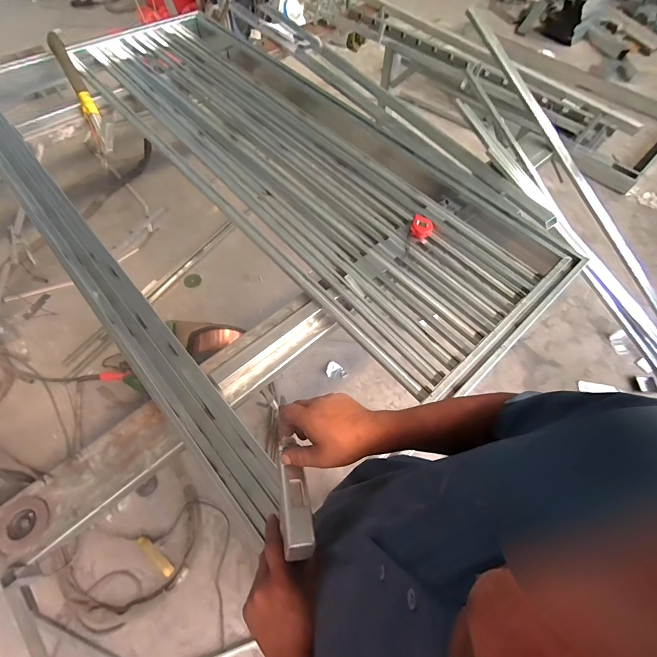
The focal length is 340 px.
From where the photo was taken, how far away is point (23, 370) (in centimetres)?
163.0

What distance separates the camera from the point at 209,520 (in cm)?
134.0

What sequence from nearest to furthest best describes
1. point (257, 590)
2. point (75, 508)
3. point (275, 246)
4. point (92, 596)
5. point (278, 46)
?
point (257, 590) < point (75, 508) < point (275, 246) < point (92, 596) < point (278, 46)

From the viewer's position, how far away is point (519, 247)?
109.7 cm

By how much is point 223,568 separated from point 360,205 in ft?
4.775

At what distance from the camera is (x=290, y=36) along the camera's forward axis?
1.856 metres

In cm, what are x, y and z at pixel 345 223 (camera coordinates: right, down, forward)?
(5.6, -34.7, 111.8)

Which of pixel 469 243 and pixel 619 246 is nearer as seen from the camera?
pixel 469 243

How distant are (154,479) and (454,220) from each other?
1579 mm

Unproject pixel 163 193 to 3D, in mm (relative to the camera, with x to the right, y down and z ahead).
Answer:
(-1134, -926, 2310)

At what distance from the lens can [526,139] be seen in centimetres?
156.9

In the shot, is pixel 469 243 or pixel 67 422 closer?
pixel 469 243

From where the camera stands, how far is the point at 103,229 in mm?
2153

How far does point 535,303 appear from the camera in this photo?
36.49 inches

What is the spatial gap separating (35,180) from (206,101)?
731 millimetres

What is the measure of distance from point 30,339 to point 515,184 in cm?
243.2

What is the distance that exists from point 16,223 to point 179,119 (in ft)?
2.820

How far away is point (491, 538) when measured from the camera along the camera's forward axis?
23.4 cm

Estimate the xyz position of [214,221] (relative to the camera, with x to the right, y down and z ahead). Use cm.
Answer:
(-75.8, -71.4, 224.5)

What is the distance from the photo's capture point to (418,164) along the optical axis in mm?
1245

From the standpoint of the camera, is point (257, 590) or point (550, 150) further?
point (550, 150)

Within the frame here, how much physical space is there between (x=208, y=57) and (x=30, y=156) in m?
0.992

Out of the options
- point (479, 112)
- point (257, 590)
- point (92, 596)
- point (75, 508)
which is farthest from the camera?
point (479, 112)
